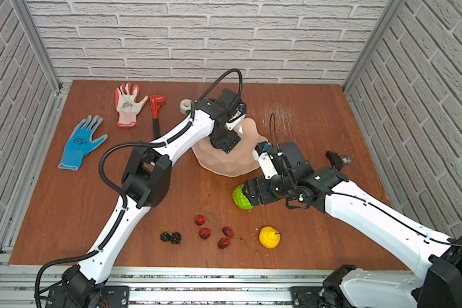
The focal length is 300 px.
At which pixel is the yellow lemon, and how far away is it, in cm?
(269, 237), 81.8 cm
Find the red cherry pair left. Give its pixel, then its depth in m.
(200, 220), 0.871 m
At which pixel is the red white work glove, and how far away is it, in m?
(128, 105), 1.161 m
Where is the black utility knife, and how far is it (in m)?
(337, 161), 1.015 m
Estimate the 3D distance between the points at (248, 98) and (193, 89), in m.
0.22
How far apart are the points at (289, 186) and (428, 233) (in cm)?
25.6
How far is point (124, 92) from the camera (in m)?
1.20
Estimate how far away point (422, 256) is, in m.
0.44
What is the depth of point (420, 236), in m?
0.46
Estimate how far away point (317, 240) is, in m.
0.86
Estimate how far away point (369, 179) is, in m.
0.99
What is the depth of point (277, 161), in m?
0.67
